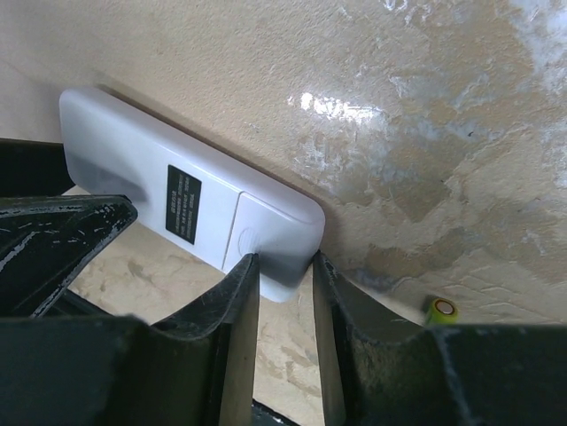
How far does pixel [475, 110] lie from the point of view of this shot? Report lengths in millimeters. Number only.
102
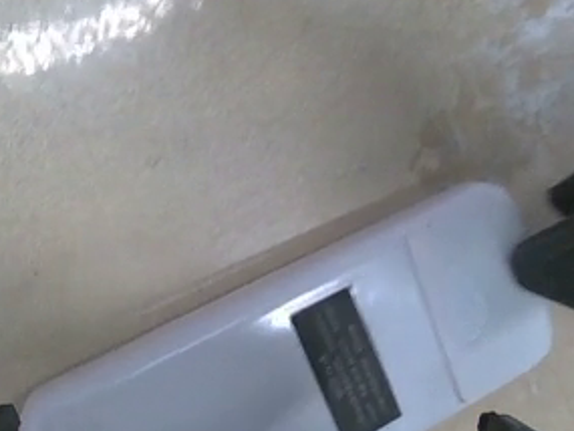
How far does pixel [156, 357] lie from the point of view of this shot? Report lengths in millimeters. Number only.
173
